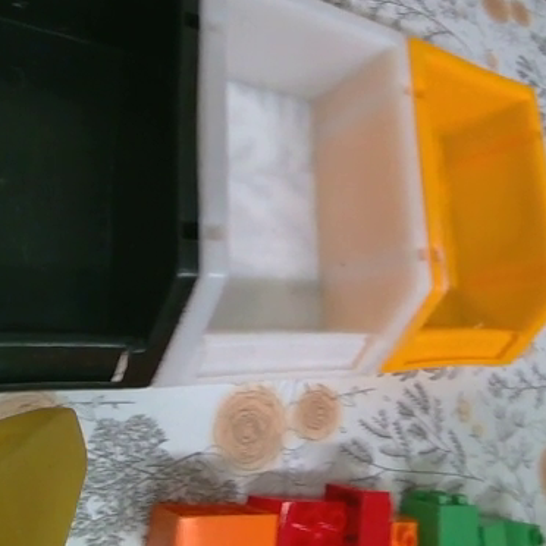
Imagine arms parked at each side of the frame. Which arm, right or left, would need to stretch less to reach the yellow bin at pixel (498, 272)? right
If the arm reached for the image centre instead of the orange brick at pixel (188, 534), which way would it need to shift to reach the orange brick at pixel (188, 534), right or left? left
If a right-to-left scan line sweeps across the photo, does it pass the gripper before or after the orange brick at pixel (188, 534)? before
